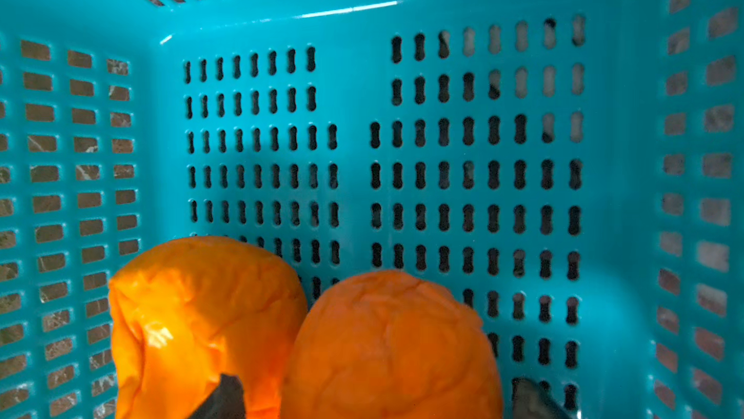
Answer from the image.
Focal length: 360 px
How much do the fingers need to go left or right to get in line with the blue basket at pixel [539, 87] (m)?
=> Maybe 0.055 metres to the right.
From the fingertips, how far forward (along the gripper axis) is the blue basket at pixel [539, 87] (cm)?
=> The blue basket at pixel [539, 87] is 6.1 centimetres ahead.
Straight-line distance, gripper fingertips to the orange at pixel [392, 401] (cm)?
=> The fingertips are 1.1 centimetres from the orange at pixel [392, 401].
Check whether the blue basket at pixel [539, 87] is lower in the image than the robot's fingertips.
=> No.
